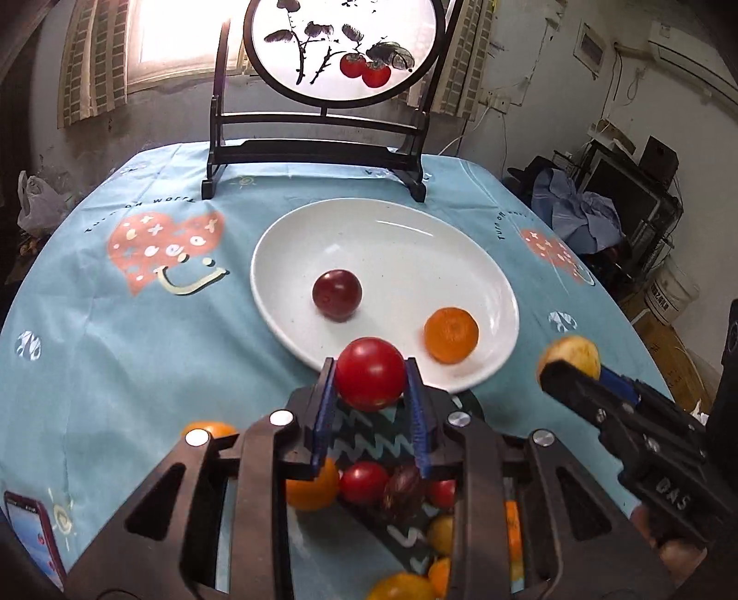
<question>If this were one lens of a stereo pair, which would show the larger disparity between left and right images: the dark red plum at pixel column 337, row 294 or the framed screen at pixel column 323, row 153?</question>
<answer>the dark red plum</answer>
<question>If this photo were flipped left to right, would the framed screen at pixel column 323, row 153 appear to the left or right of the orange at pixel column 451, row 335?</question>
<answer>right</answer>
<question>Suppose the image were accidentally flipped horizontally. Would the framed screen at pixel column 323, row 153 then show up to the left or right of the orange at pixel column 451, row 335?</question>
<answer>right</answer>
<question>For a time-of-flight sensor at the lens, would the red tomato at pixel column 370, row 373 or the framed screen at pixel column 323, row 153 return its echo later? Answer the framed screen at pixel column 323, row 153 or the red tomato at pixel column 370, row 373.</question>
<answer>the framed screen</answer>
